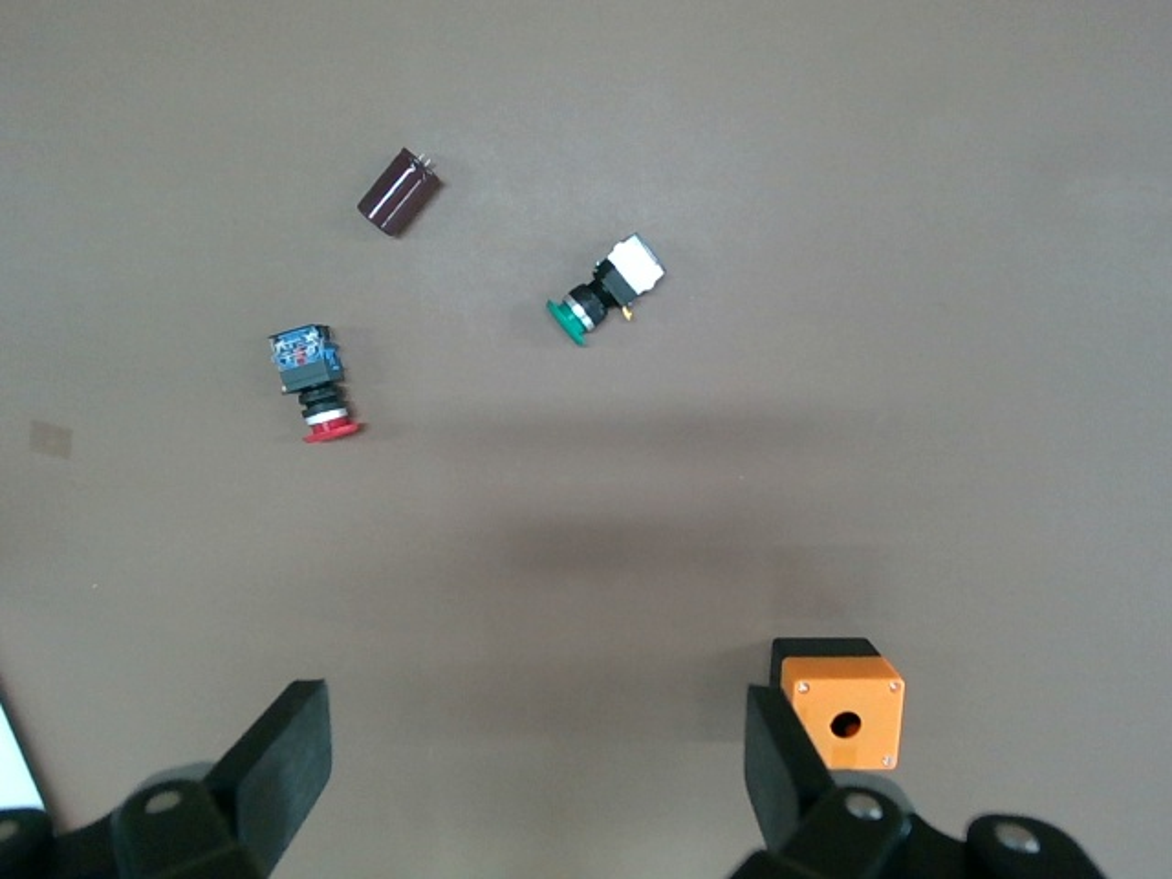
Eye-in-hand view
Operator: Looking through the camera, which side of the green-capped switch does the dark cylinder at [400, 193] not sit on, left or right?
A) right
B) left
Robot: A) right
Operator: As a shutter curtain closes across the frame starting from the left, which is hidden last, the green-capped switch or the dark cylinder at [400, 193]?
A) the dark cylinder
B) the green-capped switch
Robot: B) the green-capped switch
